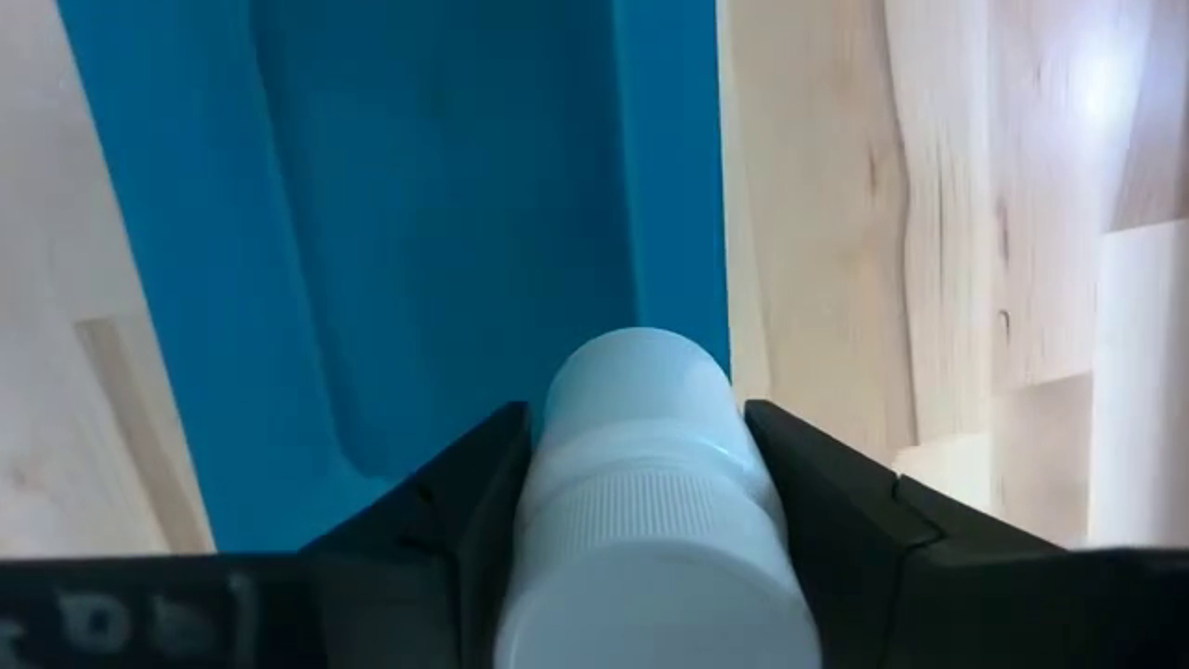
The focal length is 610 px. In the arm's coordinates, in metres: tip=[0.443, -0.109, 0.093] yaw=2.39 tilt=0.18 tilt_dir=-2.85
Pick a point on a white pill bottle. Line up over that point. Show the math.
White pill bottle: at (641, 502)
Where the gripper would land: (649, 433)
Gap right in the picture ≈ -0.008 m
Gap up in the picture ≈ 0.007 m, ignoring height (the point only appears below the landing spot because of the viewpoint)
Picture right, in the arm's axes = (cos(yaw), sin(yaw)) = (cos(2.39), sin(2.39)) = (-0.731, 0.683)
Picture up, in the arm's axes = (-sin(yaw), cos(yaw)) = (-0.683, -0.731)
Move = gap right × picture right + gap up × picture up = -0.008 × (-0.731, 0.683) + 0.007 × (-0.683, -0.731) = (0.001, -0.011) m
Target = tip + move = (0.443, -0.109) + (0.001, -0.011) = (0.444, -0.120) m
Distance to move = √(0.001² + (-0.011)²) = 0.011 m
Lined up before the move (within 0.02 m)? 0.011 < 0.02, so yes
